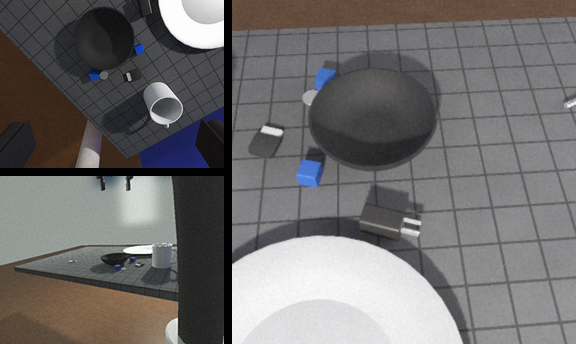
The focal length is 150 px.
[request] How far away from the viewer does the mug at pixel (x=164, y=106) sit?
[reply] Approximately 0.454 m.
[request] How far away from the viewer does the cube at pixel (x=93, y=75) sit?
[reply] Approximately 0.416 m.
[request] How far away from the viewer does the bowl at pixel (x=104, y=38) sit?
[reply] Approximately 0.396 m.
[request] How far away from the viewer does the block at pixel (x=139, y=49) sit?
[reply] Approximately 0.388 m.
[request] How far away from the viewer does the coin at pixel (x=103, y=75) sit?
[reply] Approximately 0.436 m.
